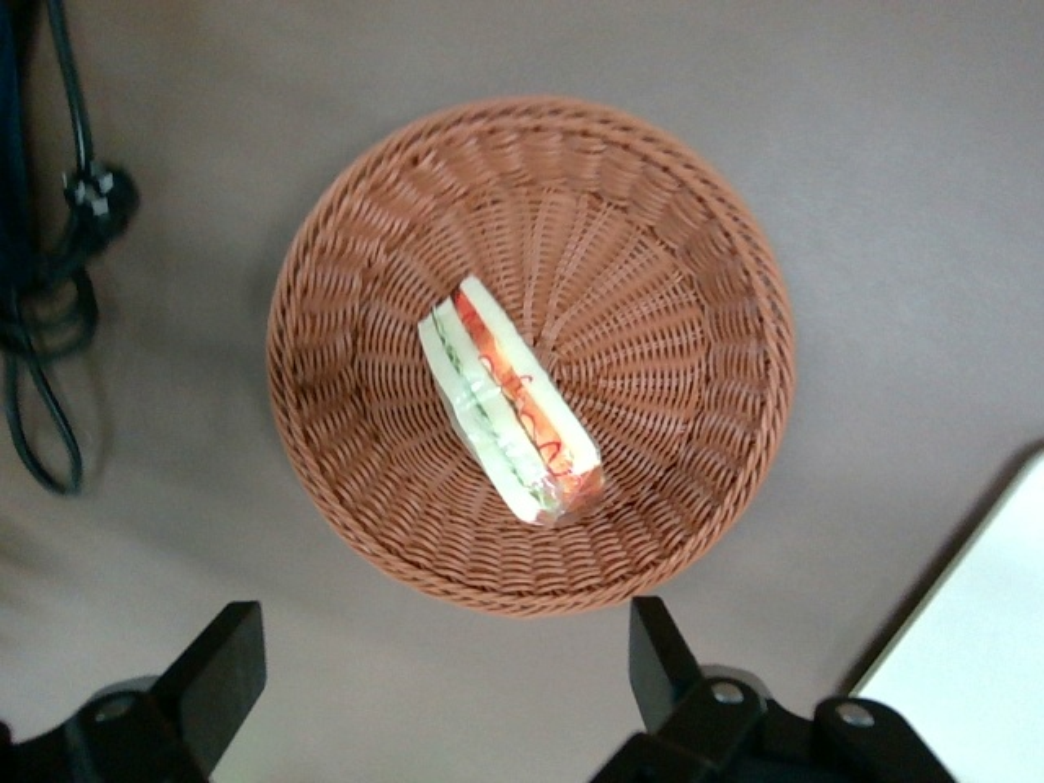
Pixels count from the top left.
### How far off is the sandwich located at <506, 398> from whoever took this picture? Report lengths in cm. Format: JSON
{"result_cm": 32.0}

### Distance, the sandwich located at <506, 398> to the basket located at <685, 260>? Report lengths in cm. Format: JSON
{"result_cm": 13.8}

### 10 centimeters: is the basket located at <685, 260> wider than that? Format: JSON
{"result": true}

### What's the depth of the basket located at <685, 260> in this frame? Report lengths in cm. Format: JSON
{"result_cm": 36.6}

